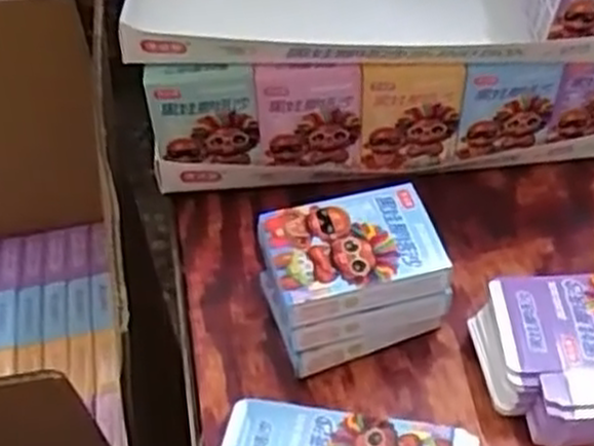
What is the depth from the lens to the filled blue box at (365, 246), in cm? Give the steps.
Edges: (267, 273), (438, 235)
True span across the line of sight ~ 9.8 cm
Span in the image = sqrt((438 - 267)**2 + (273 - 235)**2) = 175 px
Focal length ~ 810 px
Distance = focal length * true span / span in the image = 810 * 9.8 / 175 = 45.4 cm
